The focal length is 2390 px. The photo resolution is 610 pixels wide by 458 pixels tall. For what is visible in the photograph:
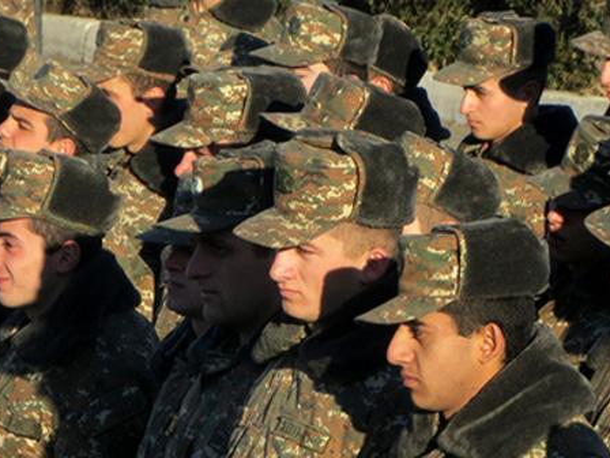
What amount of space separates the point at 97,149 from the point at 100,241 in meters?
1.97

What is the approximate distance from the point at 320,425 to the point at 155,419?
1.17 meters

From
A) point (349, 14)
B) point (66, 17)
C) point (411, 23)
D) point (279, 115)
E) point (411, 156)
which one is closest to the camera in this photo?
point (411, 156)

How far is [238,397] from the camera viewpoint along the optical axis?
7787 mm

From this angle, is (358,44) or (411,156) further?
(358,44)

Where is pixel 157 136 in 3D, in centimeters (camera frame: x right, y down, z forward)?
(-64, -40, 1036)

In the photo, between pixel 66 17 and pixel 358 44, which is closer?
pixel 358 44

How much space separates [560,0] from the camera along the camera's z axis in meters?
15.5

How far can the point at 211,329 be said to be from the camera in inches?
323

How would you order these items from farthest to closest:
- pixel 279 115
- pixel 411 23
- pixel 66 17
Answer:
pixel 66 17, pixel 411 23, pixel 279 115

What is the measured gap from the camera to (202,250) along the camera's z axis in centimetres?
799

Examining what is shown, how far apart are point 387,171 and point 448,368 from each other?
1148mm

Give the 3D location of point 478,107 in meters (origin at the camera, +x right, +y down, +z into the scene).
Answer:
(0.77, -0.54, 10.58)

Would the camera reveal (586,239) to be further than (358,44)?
No

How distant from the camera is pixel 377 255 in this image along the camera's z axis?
7276mm

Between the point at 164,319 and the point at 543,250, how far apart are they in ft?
12.1

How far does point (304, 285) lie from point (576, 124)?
131 inches

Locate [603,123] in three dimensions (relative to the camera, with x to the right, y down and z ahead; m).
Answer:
(1.14, -0.40, 9.10)

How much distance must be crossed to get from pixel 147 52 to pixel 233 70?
58.6 inches

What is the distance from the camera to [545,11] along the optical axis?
608 inches

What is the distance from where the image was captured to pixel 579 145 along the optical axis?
9033mm

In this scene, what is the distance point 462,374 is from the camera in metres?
6.33

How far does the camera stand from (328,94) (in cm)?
955
